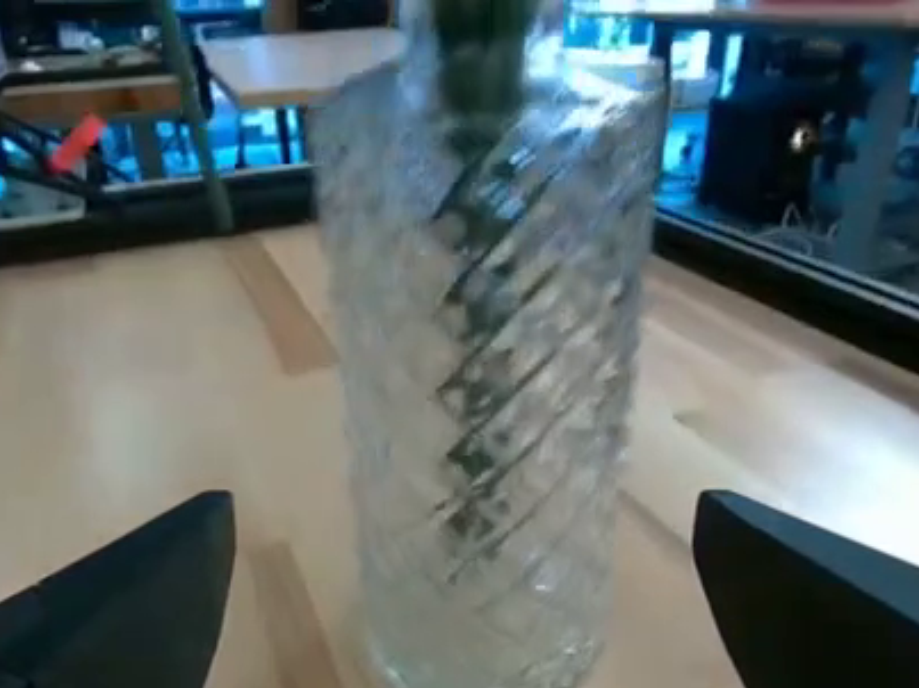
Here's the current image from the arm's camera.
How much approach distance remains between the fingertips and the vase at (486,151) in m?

Close to 0.013 meters.

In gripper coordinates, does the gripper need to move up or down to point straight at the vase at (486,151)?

Shift up.

